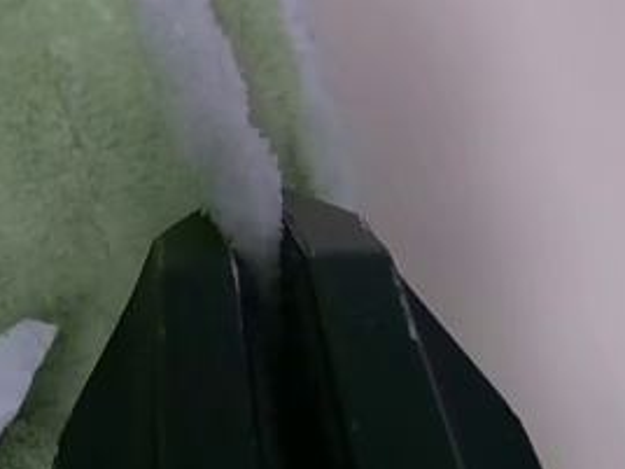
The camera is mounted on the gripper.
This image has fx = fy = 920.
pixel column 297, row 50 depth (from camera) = 12 centimetres
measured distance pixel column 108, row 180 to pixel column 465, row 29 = 8 centimetres
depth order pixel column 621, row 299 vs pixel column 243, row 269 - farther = pixel column 621, row 299
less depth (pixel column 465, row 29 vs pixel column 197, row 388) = pixel column 197, row 388
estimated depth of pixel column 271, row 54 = 11 centimetres
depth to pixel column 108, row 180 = 10 centimetres
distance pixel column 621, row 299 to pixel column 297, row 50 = 8 centimetres
